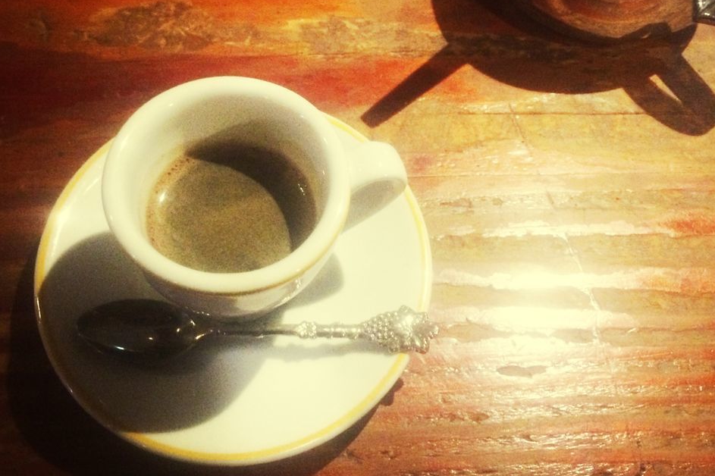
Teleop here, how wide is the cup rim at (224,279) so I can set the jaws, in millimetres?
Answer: ~65 millimetres
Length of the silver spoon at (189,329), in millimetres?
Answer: ~105 millimetres
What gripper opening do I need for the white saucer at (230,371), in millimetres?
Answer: ~112 millimetres
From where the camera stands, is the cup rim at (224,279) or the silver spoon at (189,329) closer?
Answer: the cup rim
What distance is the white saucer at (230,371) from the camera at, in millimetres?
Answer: ~240 millimetres
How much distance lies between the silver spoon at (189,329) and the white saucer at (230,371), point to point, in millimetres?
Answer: ~17 millimetres
